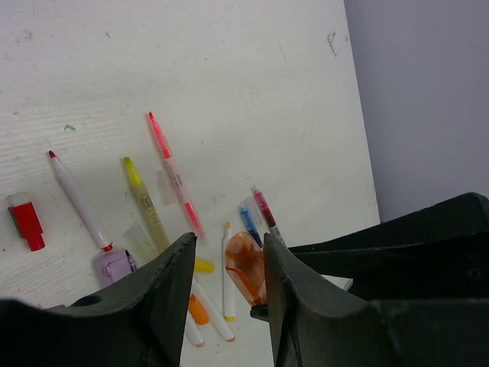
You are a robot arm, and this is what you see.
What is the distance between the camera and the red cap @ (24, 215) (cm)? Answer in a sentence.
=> The distance from the camera to the red cap @ (24, 215) is 19.6 centimetres.
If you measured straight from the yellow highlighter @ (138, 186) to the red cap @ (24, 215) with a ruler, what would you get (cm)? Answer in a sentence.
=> The Euclidean distance from the yellow highlighter @ (138, 186) to the red cap @ (24, 215) measures 8.6 centimetres.
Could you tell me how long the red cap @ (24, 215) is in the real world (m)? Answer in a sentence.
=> The estimated length of the red cap @ (24, 215) is 0.032 metres.
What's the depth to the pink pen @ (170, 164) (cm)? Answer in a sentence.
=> In this image, the depth of the pink pen @ (170, 164) is roughly 28.6 centimetres.
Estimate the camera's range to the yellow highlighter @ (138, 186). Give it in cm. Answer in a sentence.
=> In camera coordinates, the yellow highlighter @ (138, 186) has a depth of 26.2 centimetres.
